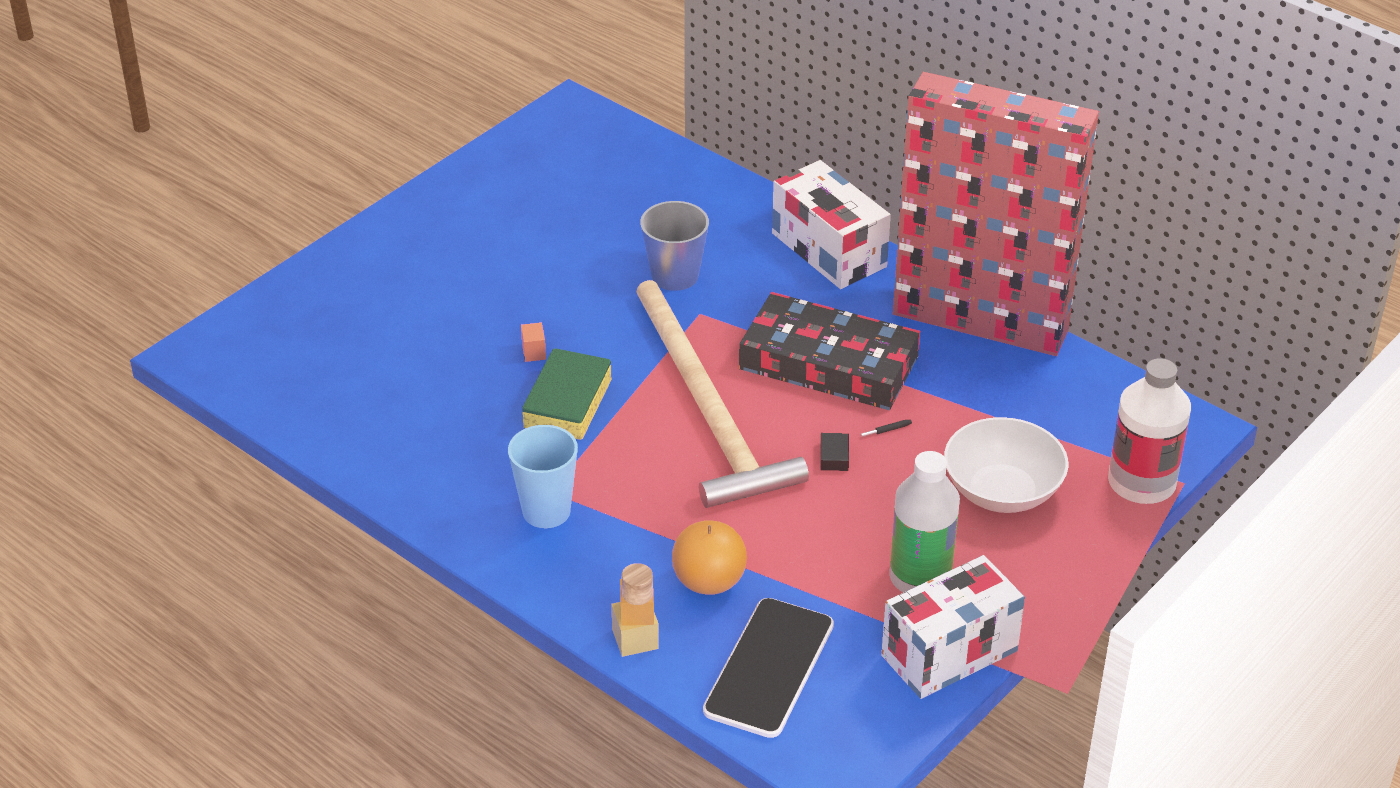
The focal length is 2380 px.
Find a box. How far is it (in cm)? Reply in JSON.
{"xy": [992, 211], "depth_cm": 249.2}
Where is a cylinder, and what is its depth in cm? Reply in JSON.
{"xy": [637, 584], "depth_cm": 220.3}
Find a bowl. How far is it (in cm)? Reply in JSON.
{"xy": [1006, 464], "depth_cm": 245.2}
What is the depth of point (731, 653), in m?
2.257
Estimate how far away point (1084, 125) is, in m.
2.400
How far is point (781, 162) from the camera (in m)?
3.159
